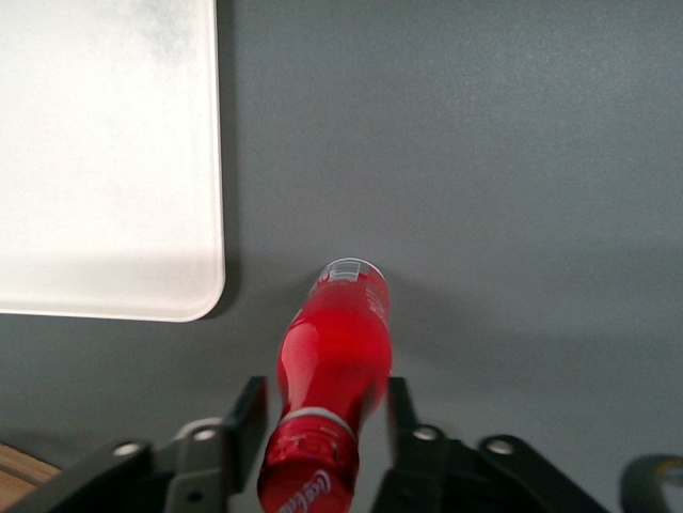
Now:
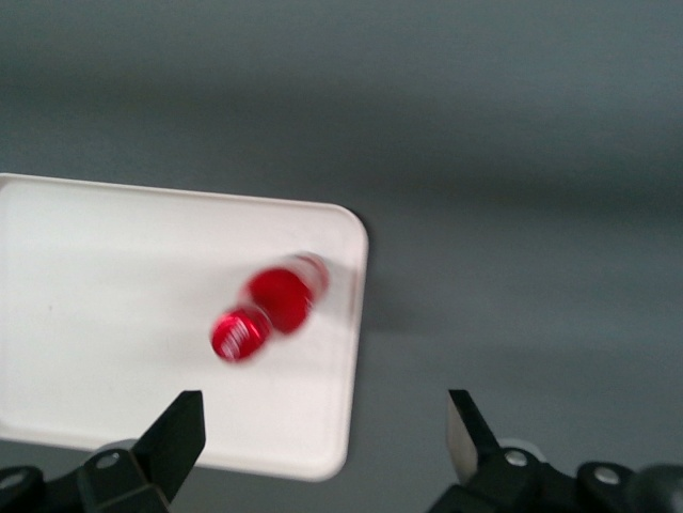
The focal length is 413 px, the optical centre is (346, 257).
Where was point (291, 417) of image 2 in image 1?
[149, 238]
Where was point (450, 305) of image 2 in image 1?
[354, 43]
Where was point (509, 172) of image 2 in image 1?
out of view
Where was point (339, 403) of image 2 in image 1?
[212, 211]
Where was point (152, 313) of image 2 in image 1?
out of view
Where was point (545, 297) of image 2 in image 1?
[495, 17]
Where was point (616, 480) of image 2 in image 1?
on the gripper
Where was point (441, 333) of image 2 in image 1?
[344, 91]
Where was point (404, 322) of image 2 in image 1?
[289, 77]
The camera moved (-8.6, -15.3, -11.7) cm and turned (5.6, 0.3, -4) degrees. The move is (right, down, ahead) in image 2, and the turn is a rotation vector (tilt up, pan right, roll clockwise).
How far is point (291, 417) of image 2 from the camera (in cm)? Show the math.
Match in image 1: (149, 238)
Lens distortion: small
Without the rotation = (149, 238) rotated by (-5.6, -0.3, 4) degrees = (147, 265)
Disparity in y = 265 − 417 = -152 px
Pixels from centre = 265 − 257 = 8 px
Depth = (focal length × move down − pixels from centre × move ahead) / disparity = (413 × (-15.3) − 8 × (-11.7)) / (-152) = (-6318.9 − (-93.6)) / (-152) = -6225.3 / (-152) = 41.0 cm
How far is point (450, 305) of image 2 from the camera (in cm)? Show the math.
Match in image 1: (354, 43)
Lens distortion: small
Without the rotation = (354, 43) rotated by (-5.6, -0.3, 4) degrees = (364, 93)
Disparity in y = 93 − 305 = -212 px
Pixels from centre = 93 − 257 = -164 px
Depth = (focal length × move down − pixels from centre × move ahead) / disparity = (413 × (-15.3) − (-164) × (-11.7)) / (-212) = (-6318.9 − 1918.8) / (-212) = -8237.7 / (-212) = 38.9 cm
